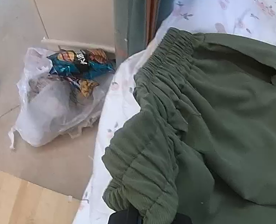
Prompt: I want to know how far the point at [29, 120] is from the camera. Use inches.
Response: Estimated at 25.9 in.

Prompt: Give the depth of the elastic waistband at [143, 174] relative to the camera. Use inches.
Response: 4.0 in from the camera.

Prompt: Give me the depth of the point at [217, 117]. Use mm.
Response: About 230 mm from the camera.

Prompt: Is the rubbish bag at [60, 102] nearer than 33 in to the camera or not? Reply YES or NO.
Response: YES

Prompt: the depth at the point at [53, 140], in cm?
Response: Roughly 69.7 cm from the viewpoint.

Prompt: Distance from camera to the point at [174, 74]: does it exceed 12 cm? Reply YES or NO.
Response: YES

